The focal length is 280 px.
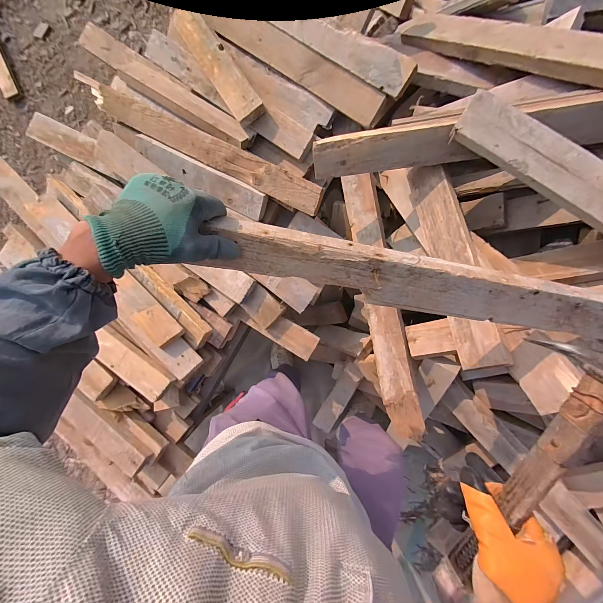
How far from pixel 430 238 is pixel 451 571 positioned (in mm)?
586

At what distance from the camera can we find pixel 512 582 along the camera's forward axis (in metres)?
0.276

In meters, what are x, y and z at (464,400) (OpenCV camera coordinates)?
(0.449, 0.272, 0.777)

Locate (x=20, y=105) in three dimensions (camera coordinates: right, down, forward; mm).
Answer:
(-1364, -954, 1371)

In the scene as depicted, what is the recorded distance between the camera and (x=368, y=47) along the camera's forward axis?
0.688m

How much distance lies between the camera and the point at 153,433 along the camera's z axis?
0.864 m

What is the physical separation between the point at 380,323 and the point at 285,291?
28.1cm

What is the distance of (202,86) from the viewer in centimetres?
82.9

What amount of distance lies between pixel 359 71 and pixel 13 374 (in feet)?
2.908

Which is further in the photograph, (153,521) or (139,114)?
(139,114)

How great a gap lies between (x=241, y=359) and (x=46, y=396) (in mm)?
1078

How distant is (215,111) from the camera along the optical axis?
828 millimetres

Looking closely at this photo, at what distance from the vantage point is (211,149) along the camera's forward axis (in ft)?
2.654

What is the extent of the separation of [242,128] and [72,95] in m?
1.215

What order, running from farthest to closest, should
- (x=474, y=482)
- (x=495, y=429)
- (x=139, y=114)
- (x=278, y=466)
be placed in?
(x=139, y=114) > (x=495, y=429) > (x=278, y=466) > (x=474, y=482)

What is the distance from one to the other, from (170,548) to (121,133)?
1093mm

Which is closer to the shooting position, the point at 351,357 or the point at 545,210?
the point at 545,210

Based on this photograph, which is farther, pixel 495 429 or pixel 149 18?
pixel 149 18

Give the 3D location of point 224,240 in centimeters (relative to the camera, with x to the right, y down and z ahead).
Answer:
(-9.4, -7.4, 34.4)

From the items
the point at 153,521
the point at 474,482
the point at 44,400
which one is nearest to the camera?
the point at 153,521

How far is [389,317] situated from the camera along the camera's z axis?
0.756 meters

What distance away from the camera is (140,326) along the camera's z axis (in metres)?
0.777

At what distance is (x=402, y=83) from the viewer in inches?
26.74
